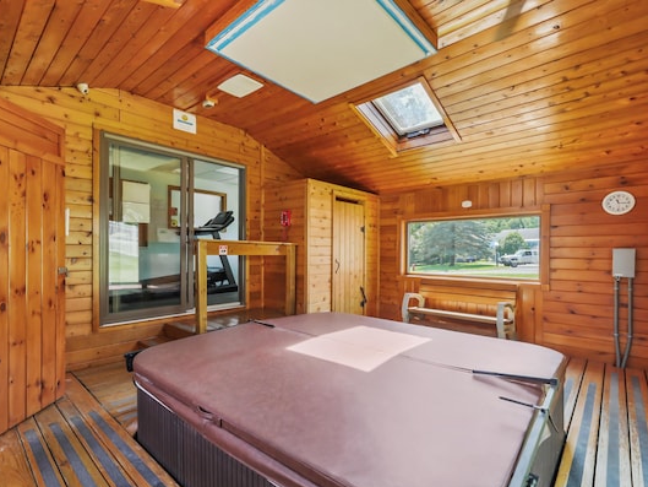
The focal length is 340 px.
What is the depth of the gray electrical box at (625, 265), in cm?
332.0
